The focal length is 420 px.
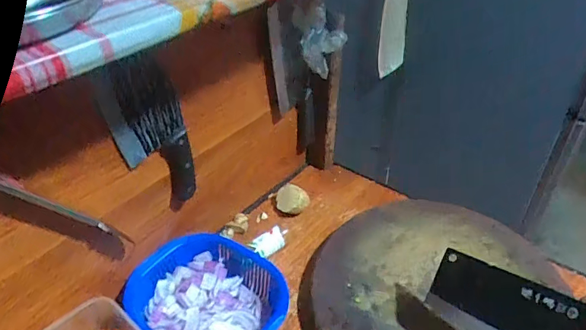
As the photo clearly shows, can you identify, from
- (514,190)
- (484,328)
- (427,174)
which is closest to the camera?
(484,328)

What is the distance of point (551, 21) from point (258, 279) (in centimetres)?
77.8

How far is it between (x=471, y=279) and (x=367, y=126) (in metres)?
0.596

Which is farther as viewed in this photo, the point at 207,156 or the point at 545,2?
the point at 545,2

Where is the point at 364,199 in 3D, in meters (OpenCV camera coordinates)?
(0.137, 0.065, 0.803)

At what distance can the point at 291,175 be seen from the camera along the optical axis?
857 millimetres

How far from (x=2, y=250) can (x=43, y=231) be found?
0.041 meters

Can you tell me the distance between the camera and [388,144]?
1.137 m

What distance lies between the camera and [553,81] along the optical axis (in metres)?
1.033

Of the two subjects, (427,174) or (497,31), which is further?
(427,174)

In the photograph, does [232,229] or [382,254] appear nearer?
[382,254]

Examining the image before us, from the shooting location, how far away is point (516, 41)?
81.3 centimetres

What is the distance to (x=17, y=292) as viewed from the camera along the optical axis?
19.92 inches

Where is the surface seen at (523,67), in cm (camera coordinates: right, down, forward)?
(50.4, -21.2, 91.5)

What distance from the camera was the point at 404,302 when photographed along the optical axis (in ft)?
1.882

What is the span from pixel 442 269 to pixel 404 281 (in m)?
0.102

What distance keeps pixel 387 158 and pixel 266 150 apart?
53.6 cm

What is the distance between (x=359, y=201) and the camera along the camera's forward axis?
80.7cm

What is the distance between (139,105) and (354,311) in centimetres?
39.0

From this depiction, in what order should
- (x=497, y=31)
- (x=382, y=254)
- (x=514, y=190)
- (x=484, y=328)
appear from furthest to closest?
(x=514, y=190) → (x=497, y=31) → (x=382, y=254) → (x=484, y=328)

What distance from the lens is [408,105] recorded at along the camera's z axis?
0.914m

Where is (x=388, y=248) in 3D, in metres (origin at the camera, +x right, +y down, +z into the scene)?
(0.150, 0.131, 0.658)

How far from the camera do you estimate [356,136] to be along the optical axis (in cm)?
109.5
